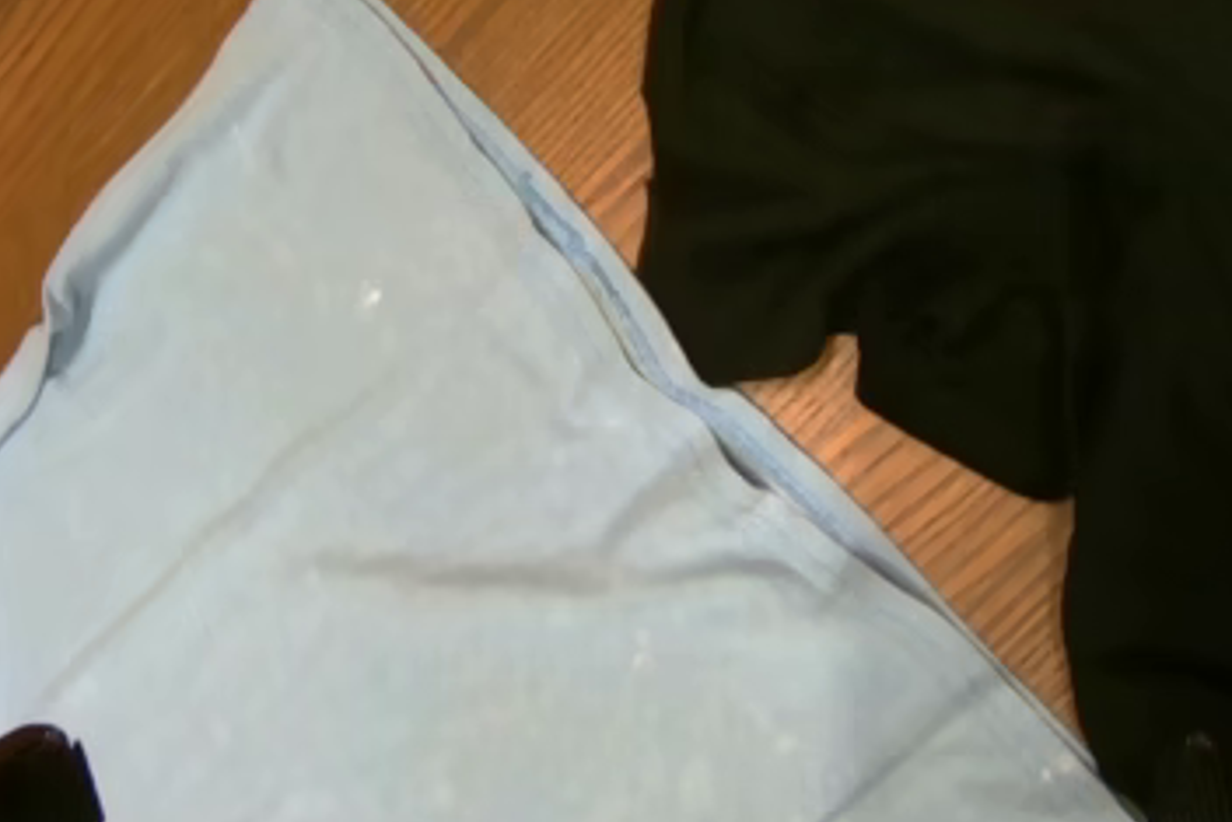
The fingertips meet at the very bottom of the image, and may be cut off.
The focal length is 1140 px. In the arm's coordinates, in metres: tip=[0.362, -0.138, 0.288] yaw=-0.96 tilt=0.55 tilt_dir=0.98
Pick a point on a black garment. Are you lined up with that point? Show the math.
Black garment: at (1202, 61)
Going straight down, the gripper lands at: (815, 544)
Offset right in the picture ≈ 0.122 m
Offset up in the picture ≈ 0.153 m
Picture right, in the arm's axes = (cos(yaw), sin(yaw)) = (cos(-0.96), sin(-0.96)) = (0.574, -0.819)
Picture up, in the arm's axes = (-sin(yaw), cos(yaw)) = (0.819, 0.574)
Move = offset right × picture right + offset up × picture up = 0.122 × (0.574, -0.819) + 0.153 × (0.819, 0.574) = (0.195, -0.012) m
Target = tip + move = (0.362, -0.138) + (0.195, -0.012) = (0.557, -0.150) m
Length of the move = √(0.195² + (-0.012)²) = 0.195 m
Lined up (within 0.02 m)? 0.195 ≥ 0.02, so no
